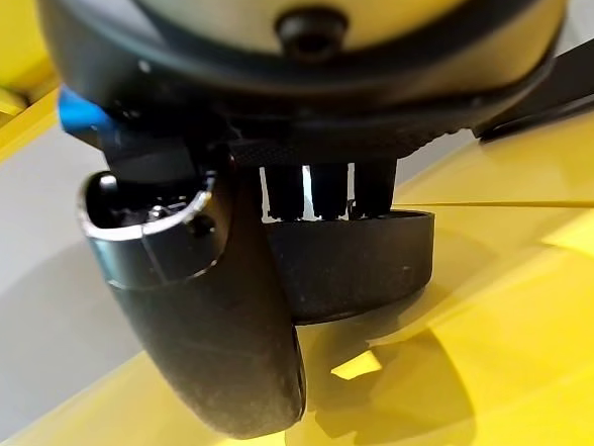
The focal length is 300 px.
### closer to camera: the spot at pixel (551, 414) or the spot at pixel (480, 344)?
The spot at pixel (551, 414).

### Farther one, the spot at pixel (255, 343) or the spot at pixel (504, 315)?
The spot at pixel (504, 315).

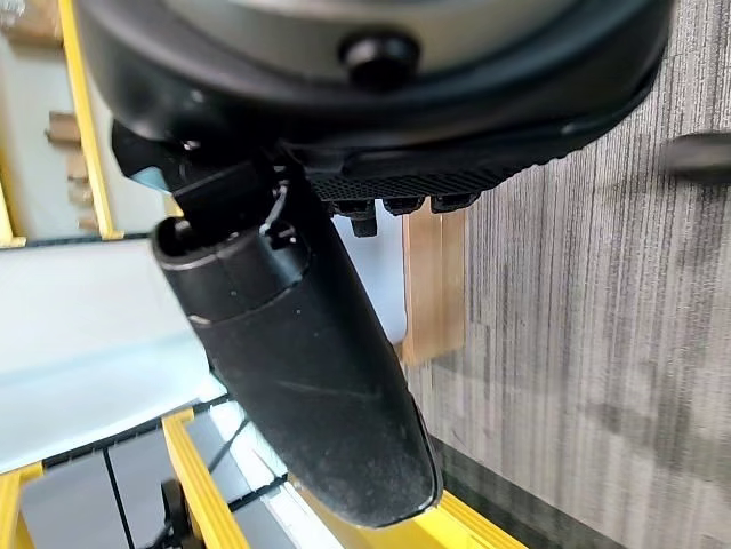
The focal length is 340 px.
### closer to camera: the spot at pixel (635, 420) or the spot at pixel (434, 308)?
The spot at pixel (635, 420).

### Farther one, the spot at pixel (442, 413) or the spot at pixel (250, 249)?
The spot at pixel (442, 413).

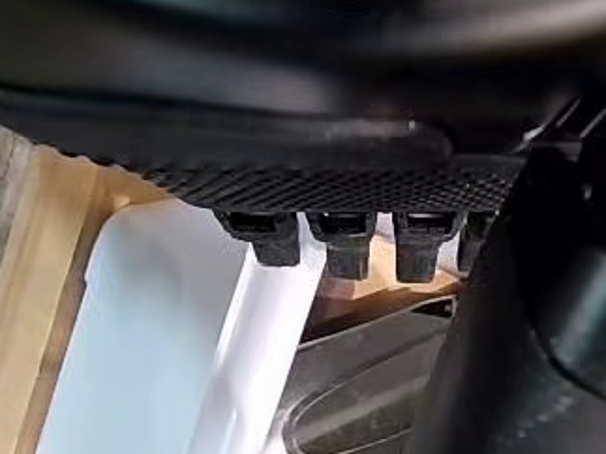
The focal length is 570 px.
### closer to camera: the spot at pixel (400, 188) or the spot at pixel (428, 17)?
The spot at pixel (428, 17).

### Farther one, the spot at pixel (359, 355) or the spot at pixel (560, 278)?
The spot at pixel (359, 355).

